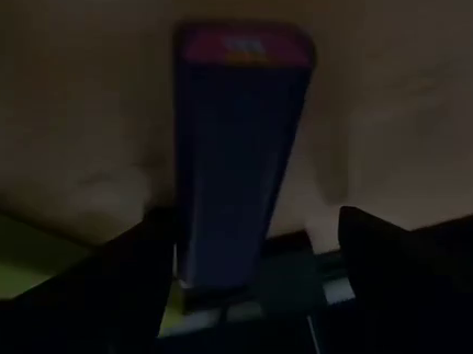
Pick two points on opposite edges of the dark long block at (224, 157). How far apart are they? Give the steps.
Physical span ≈ 2.5 cm
Edge pixels: (175, 157), (289, 157)
Span in the image = 289 − 175 = 114 px
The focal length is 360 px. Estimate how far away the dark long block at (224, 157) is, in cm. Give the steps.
Distance = focal length × physical span / span in the image = 360 × 2.5 / 114 = 7.9 cm
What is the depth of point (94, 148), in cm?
8.4
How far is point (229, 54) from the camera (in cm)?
6.1
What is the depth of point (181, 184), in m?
0.083
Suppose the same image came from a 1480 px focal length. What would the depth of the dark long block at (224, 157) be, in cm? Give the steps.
Distance = focal length × physical span / span in the image = 1480 × 2.5 / 114 = 32.5 cm
